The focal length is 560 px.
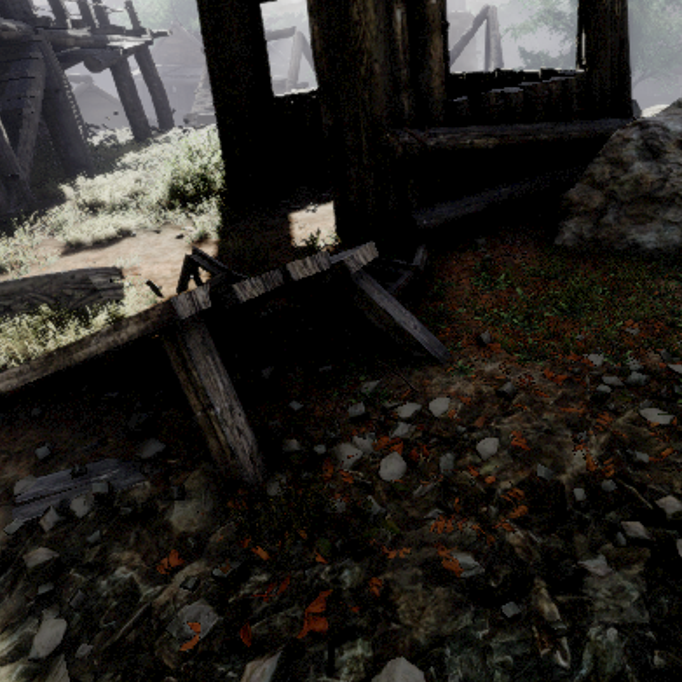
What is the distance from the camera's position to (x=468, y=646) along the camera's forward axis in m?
1.81

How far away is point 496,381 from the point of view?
2892mm

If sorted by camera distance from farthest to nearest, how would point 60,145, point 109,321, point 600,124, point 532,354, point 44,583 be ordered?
point 60,145 → point 600,124 → point 109,321 → point 532,354 → point 44,583

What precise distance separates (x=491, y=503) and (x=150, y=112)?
49373mm

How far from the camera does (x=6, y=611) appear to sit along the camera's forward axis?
236 cm

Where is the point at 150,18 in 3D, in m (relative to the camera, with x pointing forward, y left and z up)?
(54.73, 18.52, 32.00)

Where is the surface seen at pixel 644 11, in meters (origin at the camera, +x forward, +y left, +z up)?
(26.74, -16.17, 17.57)

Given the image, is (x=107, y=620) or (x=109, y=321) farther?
(x=109, y=321)

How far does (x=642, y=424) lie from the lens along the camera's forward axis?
7.95ft

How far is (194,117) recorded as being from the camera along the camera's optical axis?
25.2m

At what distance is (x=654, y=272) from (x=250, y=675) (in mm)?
3383

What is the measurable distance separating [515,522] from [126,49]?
12495mm

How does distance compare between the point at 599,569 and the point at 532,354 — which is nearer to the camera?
the point at 599,569

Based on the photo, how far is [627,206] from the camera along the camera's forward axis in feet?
13.6

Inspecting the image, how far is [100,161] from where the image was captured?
11123mm

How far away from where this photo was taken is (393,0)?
4081mm

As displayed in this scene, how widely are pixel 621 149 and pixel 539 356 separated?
245 centimetres

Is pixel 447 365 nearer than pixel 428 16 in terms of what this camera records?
Yes

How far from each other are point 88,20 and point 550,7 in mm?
28912

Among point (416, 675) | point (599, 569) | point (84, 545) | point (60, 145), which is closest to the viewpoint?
point (416, 675)

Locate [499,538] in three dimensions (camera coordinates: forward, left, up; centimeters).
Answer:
(209, -60, -72)

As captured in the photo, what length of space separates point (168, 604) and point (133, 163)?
10013mm

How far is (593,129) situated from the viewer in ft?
17.8
